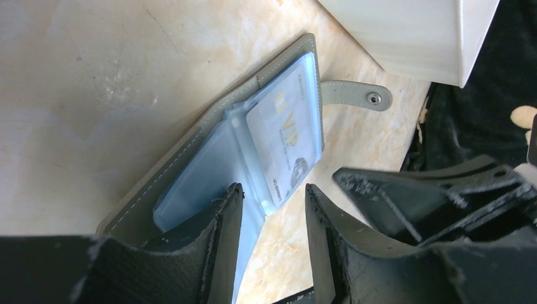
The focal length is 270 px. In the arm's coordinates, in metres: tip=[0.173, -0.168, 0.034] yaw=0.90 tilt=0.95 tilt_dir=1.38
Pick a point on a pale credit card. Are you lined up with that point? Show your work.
Pale credit card: at (278, 118)
Where the gripper would land, going straight down: (248, 175)
Offset right in the picture ≈ 0.025 m
Offset up in the picture ≈ 0.028 m
Picture right, in the arm's axes = (cos(yaw), sin(yaw)) = (cos(0.90), sin(0.90)) = (0.622, 0.783)
Picture up, in the arm's axes = (-sin(yaw), cos(yaw)) = (-0.783, 0.622)
Move = offset right × picture right + offset up × picture up = 0.025 × (0.622, 0.783) + 0.028 × (-0.783, 0.622) = (-0.006, 0.037) m
Target = tip + move = (0.173, -0.168) + (-0.006, 0.037) = (0.167, -0.131) m
Length of the move = √((-0.006)² + 0.037²) = 0.037 m
Lined up (within 0.02 m)? 0.037 ≥ 0.02, so no
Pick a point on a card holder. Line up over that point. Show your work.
Card holder: at (127, 224)
Where the gripper would land, going straight down: (248, 175)
Offset right in the picture ≈ -0.069 m
Offset up in the picture ≈ 0.011 m (as if seen from straight overhead; perspective puts the point's pixel below the landing spot)
Picture right, in the arm's axes = (cos(yaw), sin(yaw)) = (cos(0.90), sin(0.90)) = (0.622, 0.783)
Picture up, in the arm's axes = (-sin(yaw), cos(yaw)) = (-0.783, 0.622)
Move = offset right × picture right + offset up × picture up = -0.069 × (0.622, 0.783) + 0.011 × (-0.783, 0.622) = (-0.052, -0.047) m
Target = tip + move = (0.173, -0.168) + (-0.052, -0.047) = (0.121, -0.215) m
Length of the move = √((-0.052)² + (-0.047)²) = 0.070 m
Lined up already (within 0.02 m)? 0.070 ≥ 0.02, so no
